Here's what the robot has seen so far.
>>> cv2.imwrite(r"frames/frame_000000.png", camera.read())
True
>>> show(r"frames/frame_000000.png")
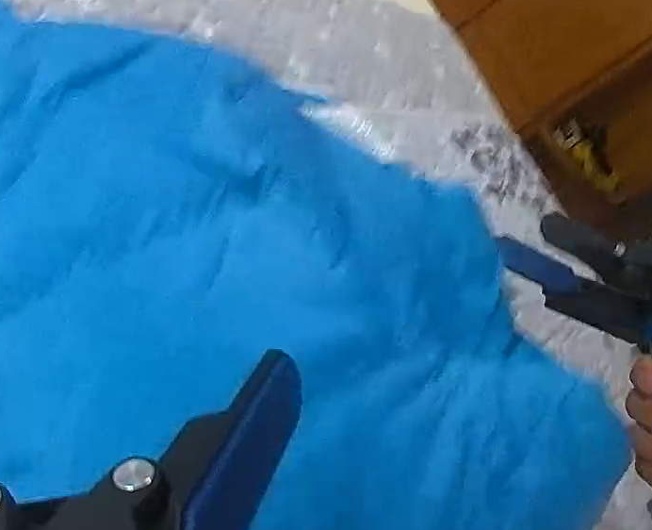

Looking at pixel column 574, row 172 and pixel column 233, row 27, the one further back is pixel column 574, row 172.
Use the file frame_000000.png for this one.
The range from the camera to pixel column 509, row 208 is 0.53 meters.
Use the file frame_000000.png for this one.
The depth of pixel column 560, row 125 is 1.48 meters.
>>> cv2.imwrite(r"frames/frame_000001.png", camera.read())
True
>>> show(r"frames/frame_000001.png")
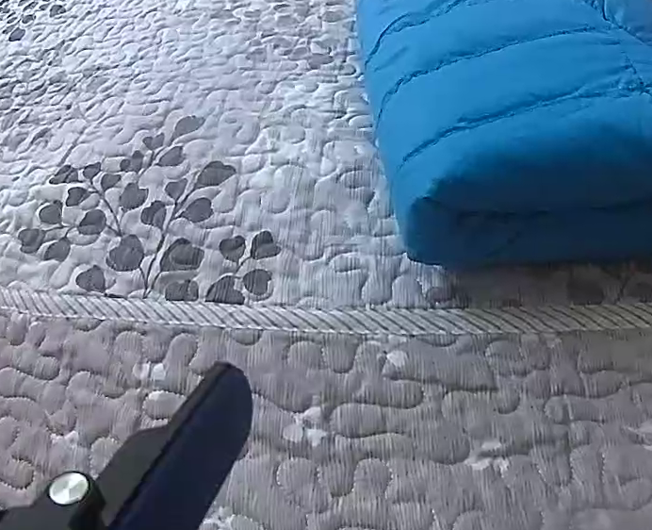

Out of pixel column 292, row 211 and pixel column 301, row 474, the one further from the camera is pixel column 292, row 211.
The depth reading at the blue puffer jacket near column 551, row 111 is 0.26 meters.
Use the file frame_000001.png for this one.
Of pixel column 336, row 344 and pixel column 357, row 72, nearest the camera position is pixel column 336, row 344.
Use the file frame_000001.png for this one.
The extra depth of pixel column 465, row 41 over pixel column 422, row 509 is 0.10 meters.
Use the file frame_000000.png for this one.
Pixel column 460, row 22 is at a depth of 1.58 meters.
